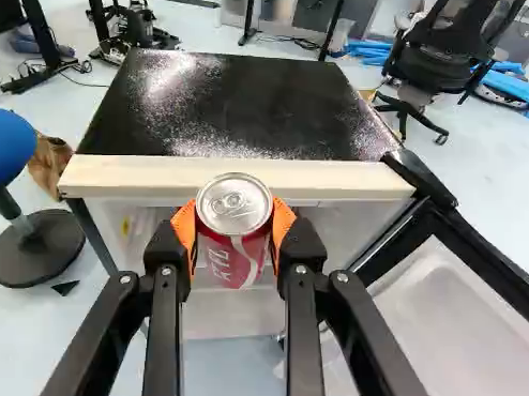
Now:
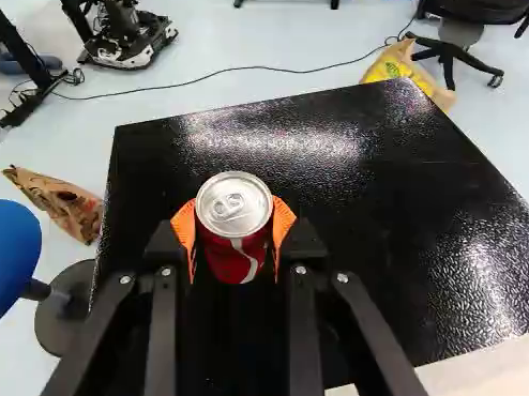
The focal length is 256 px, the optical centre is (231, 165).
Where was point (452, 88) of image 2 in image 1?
[404, 138]
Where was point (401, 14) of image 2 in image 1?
[373, 78]
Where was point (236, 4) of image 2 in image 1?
[240, 43]
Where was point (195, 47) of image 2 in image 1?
hidden
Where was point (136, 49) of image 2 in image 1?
hidden
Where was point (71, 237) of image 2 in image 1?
[44, 191]
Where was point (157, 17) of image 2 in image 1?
[170, 36]
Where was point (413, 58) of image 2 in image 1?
[377, 109]
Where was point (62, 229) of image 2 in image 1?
[37, 182]
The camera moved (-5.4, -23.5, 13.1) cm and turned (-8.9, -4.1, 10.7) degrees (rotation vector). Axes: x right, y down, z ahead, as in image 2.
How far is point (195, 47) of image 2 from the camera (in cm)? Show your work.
Match in image 1: hidden, so can't triangulate
Depth by eye ≈ 203.7 cm
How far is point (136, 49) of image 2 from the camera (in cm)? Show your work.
Match in image 1: hidden, so can't triangulate
Depth by eye ≈ 183.6 cm
